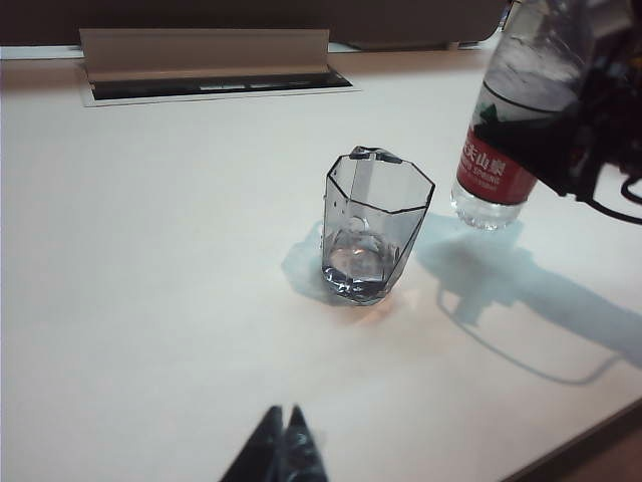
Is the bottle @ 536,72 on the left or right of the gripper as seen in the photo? Right, no doubt.
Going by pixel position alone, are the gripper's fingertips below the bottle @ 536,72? Yes.
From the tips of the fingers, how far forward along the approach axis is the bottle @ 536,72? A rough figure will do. Close to 11 inches.
